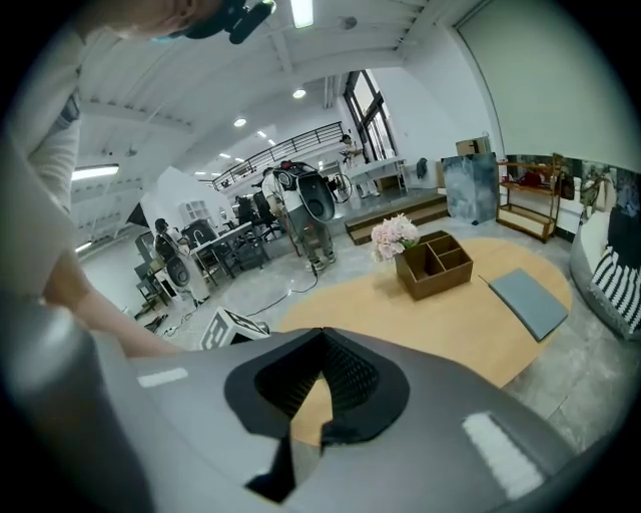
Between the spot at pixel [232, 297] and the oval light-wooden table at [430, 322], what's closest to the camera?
The oval light-wooden table at [430, 322]
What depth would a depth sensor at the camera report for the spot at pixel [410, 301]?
0.390 m
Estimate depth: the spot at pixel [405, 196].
2.341 m
